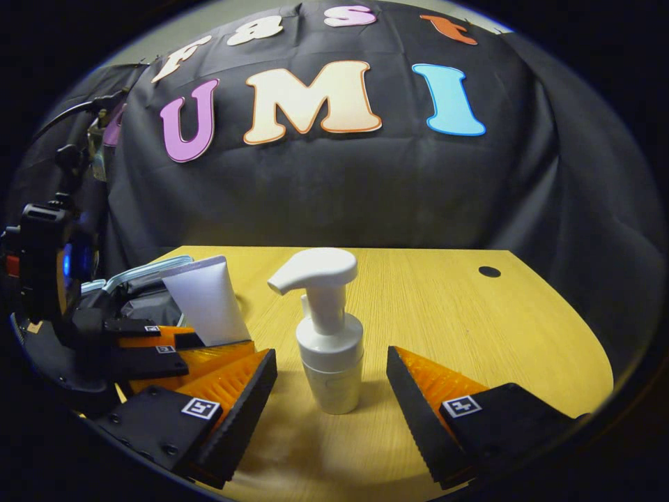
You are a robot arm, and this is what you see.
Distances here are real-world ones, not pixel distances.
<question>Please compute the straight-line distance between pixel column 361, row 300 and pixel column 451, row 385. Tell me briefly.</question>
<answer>Roughly 28.2 cm in a straight line.</answer>
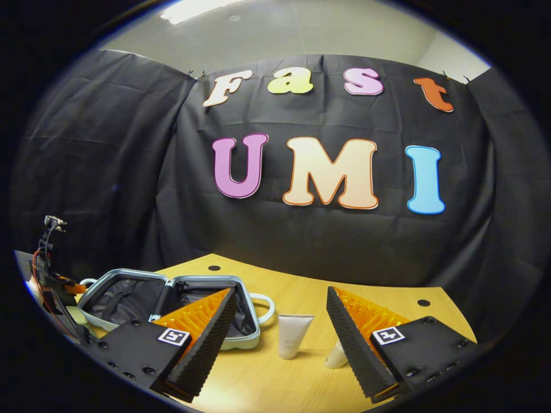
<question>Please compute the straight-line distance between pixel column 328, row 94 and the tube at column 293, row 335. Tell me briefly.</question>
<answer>Roughly 106.0 cm in a straight line.</answer>
